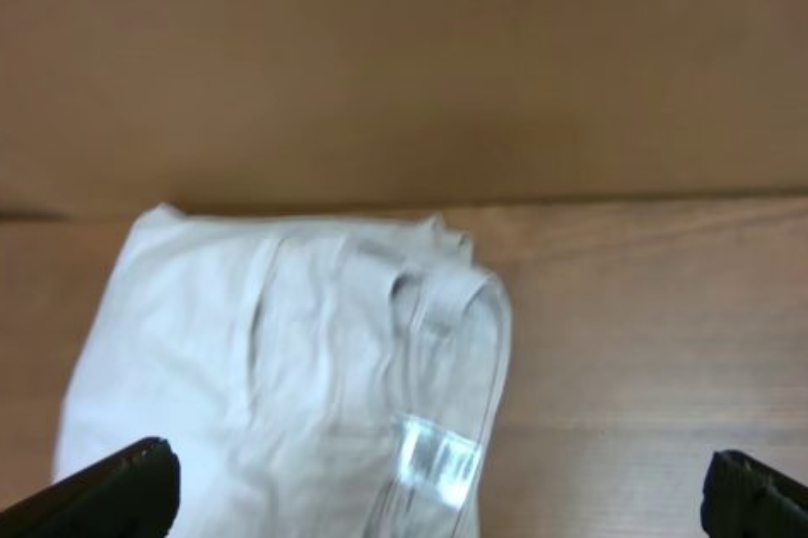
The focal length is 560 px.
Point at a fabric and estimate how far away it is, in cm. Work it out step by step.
Pixel: (289, 332)
Endpoints: (71, 387), (495, 408)
Apparent size = sqrt((495 - 71)^2 + (408 - 387)^2) = 425 px
Real size: about 27.2 cm
Depth = focal length * real size / apparent size = 560 * 27.2 / 425 = 35.8 cm
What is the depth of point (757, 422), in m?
0.348
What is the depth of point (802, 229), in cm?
39.1
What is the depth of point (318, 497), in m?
0.325
